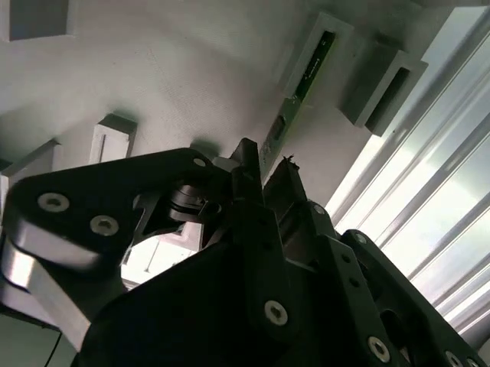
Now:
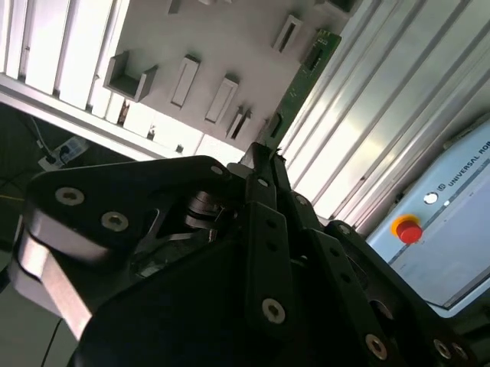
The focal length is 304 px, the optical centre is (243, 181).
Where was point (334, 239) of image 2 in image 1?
on the gripper
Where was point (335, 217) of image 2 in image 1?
hidden
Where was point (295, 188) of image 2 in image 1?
hidden
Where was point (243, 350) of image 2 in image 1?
on the gripper
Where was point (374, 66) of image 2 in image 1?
out of view
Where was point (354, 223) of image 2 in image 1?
hidden
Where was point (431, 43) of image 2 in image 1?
out of view
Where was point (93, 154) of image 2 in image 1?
hidden
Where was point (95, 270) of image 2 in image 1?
on the gripper
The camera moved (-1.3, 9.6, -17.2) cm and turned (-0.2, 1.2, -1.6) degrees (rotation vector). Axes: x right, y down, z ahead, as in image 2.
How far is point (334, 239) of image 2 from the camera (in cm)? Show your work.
In image 1: it moves with the camera, so can't triangulate
Estimated depth ≈ 10.1 cm
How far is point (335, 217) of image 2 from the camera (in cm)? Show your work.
In image 1: hidden, so can't triangulate
Estimated depth ≈ 44.6 cm
